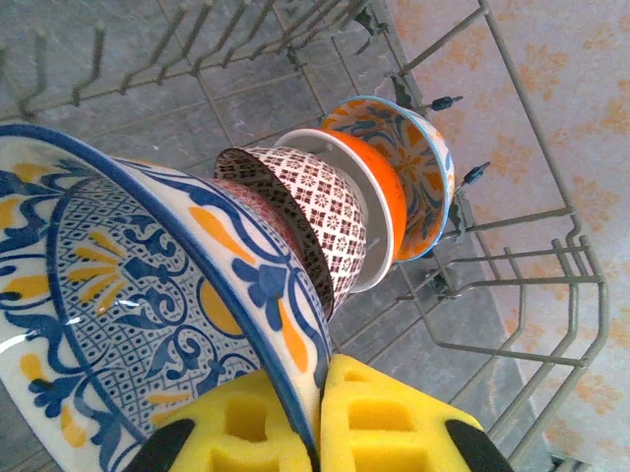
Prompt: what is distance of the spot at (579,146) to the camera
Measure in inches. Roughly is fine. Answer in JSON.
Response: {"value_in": 15}

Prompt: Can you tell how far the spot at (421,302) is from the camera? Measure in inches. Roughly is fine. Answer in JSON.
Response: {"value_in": 15}

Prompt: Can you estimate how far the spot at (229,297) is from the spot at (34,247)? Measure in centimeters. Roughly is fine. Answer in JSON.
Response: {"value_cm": 10}

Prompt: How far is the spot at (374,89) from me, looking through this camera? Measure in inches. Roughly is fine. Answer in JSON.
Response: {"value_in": 16}

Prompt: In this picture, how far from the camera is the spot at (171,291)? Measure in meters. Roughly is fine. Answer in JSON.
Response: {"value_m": 0.14}

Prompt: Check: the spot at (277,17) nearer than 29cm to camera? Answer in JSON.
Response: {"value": false}

